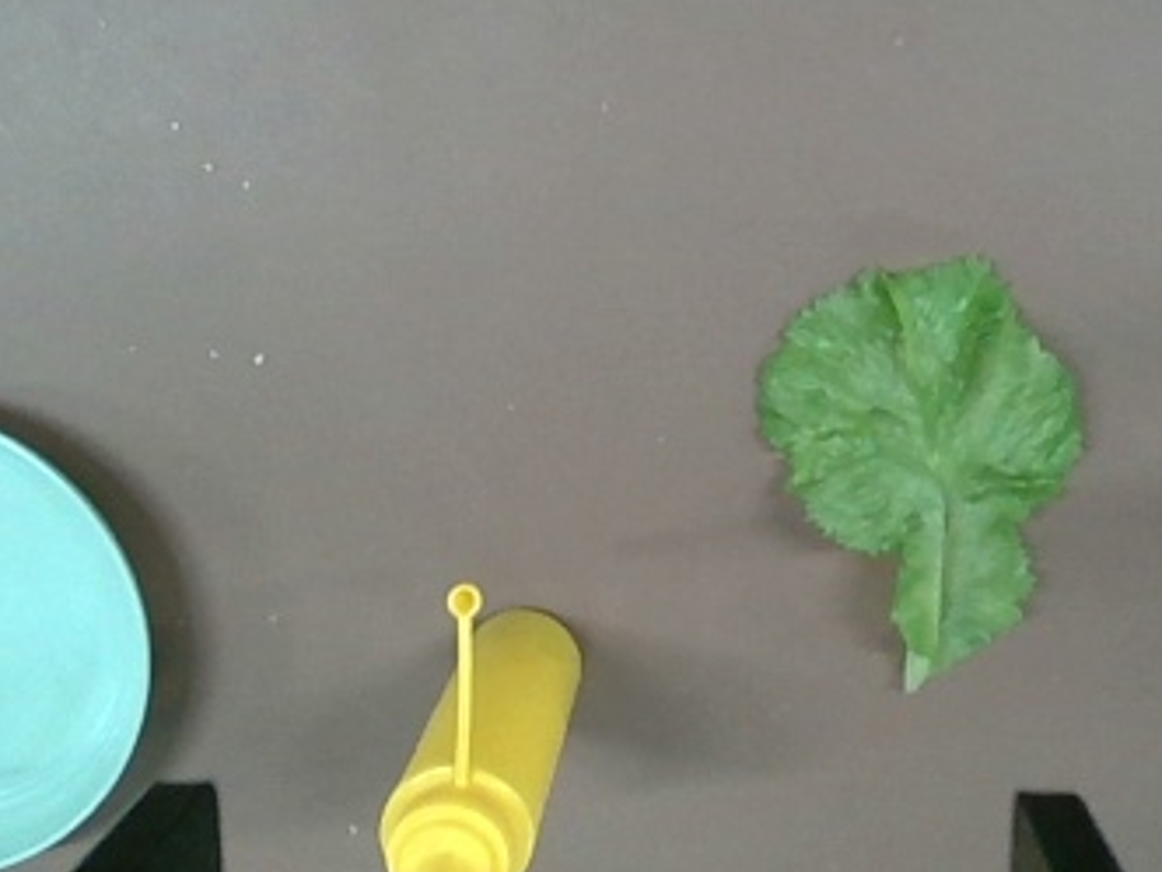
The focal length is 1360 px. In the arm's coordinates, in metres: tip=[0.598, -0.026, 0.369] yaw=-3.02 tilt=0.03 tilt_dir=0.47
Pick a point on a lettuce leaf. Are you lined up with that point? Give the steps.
Lettuce leaf: pixel (925, 421)
Where the gripper would land: (709, 364)
Error right in the image ≈ 0.082 m
Error up in the image ≈ -0.020 m
Image right, in the arm's axes = (cos(yaw), sin(yaw)) = (cos(-3.02), sin(-3.02)) = (-0.993, -0.121)
Image up, in the arm's axes = (-sin(yaw), cos(yaw)) = (0.121, -0.993)
Move = error right × image right + error up × image up = 0.082 × (-0.993, -0.121) + (-0.020) × (0.121, -0.993) = (-0.084, 0.010) m
Goal = tip + move = (0.598, -0.026) + (-0.084, 0.010) = (0.514, -0.016) m
Length of the move = √((-0.084)² + 0.010²) = 0.085 m
Lined up (within 0.02 m)? 0.085 ≥ 0.02, so no
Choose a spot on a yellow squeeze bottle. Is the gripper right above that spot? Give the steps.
Yellow squeeze bottle: pixel (456, 831)
Where the gripper would land: (709, 364)
Error right in the image ≈ -0.073 m
Error up in the image ≈ -0.118 m
Image right, in the arm's axes = (cos(yaw), sin(yaw)) = (cos(-3.02), sin(-3.02)) = (-0.993, -0.121)
Image up, in the arm's axes = (-sin(yaw), cos(yaw)) = (0.121, -0.993)
Move = error right × image right + error up × image up = -0.073 × (-0.993, -0.121) + (-0.118) × (0.121, -0.993) = (0.058, 0.126) m
Goal = tip + move = (0.598, -0.026) + (0.058, 0.126) = (0.656, 0.100) m
Length of the move = √(0.058² + 0.126²) = 0.139 m
Lined up (within 0.02 m)? 0.139 ≥ 0.02, so no
